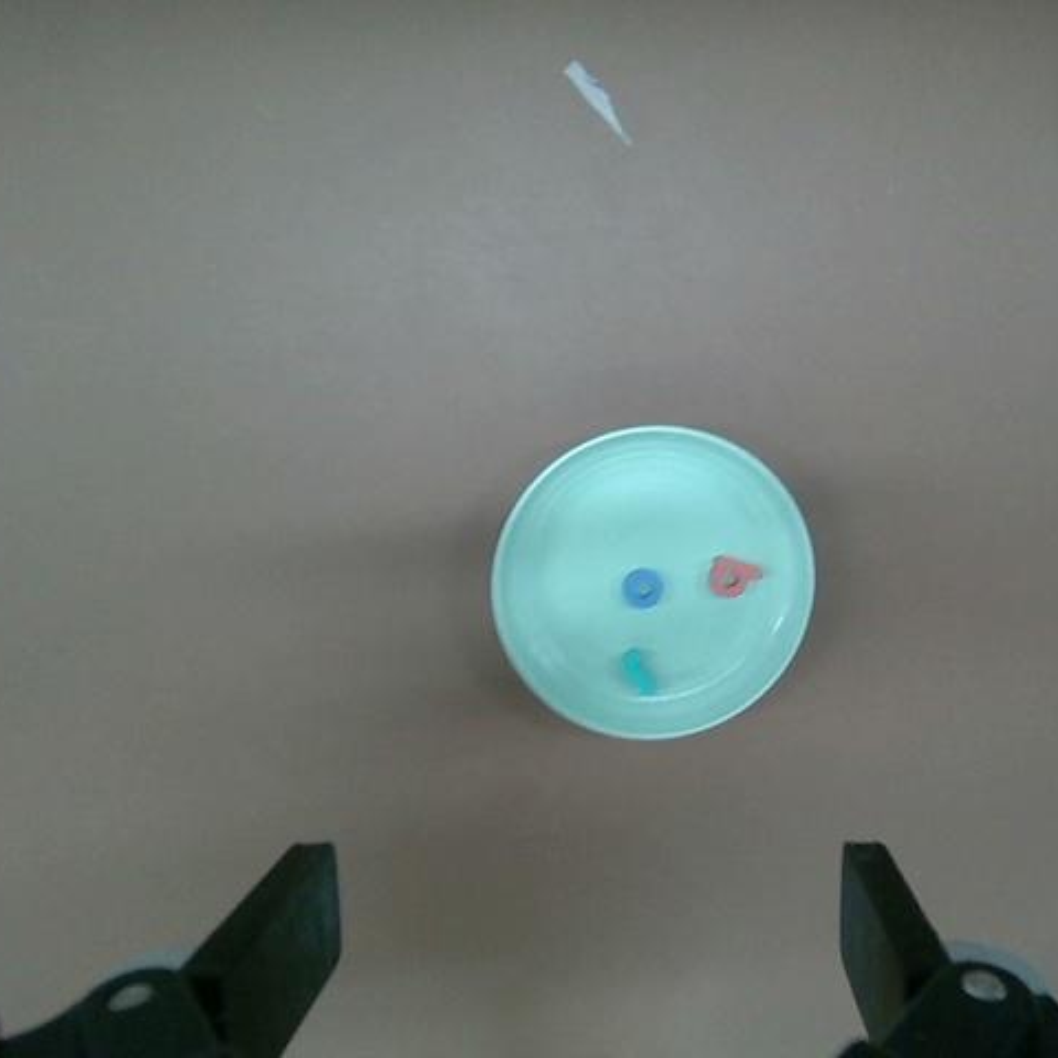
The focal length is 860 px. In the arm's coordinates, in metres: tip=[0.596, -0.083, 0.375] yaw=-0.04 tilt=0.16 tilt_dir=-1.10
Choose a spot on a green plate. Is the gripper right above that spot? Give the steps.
Green plate: pixel (574, 519)
Spot straight below the gripper: (580, 503)
Gap right in the picture ≈ -0.004 m
Gap up in the picture ≈ -0.010 m
Picture right, in the arm's axes = (cos(yaw), sin(yaw)) = (cos(-0.04), sin(-0.04)) = (0.999, -0.040)
Picture up, in the arm's axes = (-sin(yaw), cos(yaw)) = (0.040, 0.999)
Move = gap right × picture right + gap up × picture up = -0.004 × (0.999, -0.040) + (-0.010) × (0.040, 0.999) = (-0.004, -0.010) m
Target = tip + move = (0.596, -0.083) + (-0.004, -0.010) = (0.592, -0.093) m
Length of the move = √((-0.004)² + (-0.010)²) = 0.011 m
Lined up (within 0.02 m)? 0.011 < 0.02, so yes
